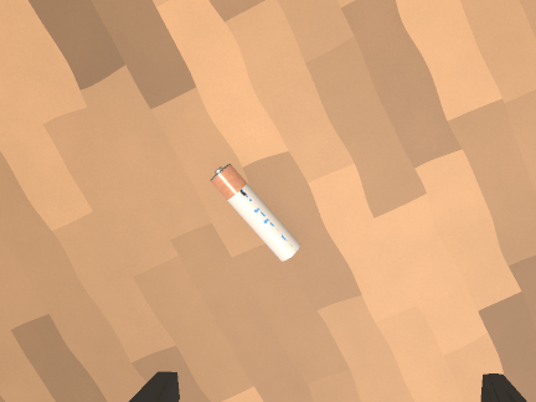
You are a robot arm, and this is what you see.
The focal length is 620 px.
> Shift the hand to face the battery: how much over and up or down?
31 mm left and 19 mm up, roughly.
> Before approaching point [46, 176], how far must I move horizontally and vertically to be lined up?
117 mm left and 31 mm up to line up with point [46, 176].
> The battery: how far in front of the fingers, along the direction the hand points?
About 85 mm.
